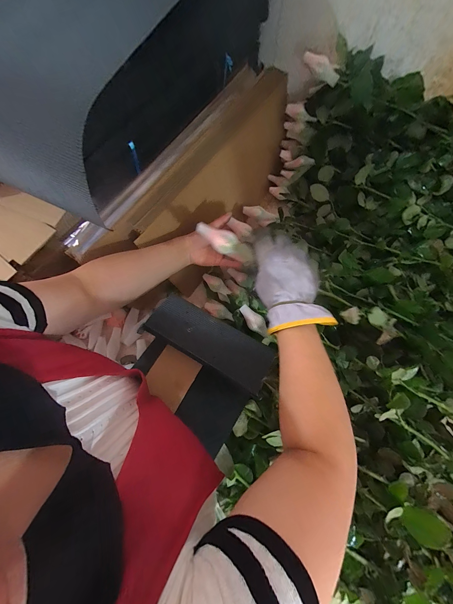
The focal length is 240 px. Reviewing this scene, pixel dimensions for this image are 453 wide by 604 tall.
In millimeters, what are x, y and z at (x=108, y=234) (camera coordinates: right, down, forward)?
(-226, -129, 451)

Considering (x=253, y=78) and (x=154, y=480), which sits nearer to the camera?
(x=154, y=480)

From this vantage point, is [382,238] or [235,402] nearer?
[235,402]

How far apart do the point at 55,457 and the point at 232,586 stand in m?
0.156

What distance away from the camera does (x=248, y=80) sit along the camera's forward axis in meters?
0.589

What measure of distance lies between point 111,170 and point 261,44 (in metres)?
0.506

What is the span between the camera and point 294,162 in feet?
2.140

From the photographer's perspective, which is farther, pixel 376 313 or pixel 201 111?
pixel 201 111

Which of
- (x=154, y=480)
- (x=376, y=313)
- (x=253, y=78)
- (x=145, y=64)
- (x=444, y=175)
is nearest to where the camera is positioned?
(x=154, y=480)

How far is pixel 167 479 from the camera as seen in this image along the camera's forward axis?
21.0 cm

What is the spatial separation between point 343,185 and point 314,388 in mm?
560

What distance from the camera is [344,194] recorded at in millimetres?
617

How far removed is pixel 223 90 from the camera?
1.848 ft

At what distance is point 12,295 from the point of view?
0.258 m

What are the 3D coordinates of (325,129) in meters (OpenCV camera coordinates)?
(0.246, -0.426, 0.583)

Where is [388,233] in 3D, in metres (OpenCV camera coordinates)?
(0.402, -0.170, 0.582)

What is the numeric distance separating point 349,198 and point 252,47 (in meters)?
0.432

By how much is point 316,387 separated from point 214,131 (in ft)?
1.963

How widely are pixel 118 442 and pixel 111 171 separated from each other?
46.8cm

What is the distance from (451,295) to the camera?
0.531m

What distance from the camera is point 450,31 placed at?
0.417m

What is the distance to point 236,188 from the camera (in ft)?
2.075

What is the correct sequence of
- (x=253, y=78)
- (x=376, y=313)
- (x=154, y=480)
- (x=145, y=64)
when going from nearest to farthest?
1. (x=154, y=480)
2. (x=145, y=64)
3. (x=376, y=313)
4. (x=253, y=78)
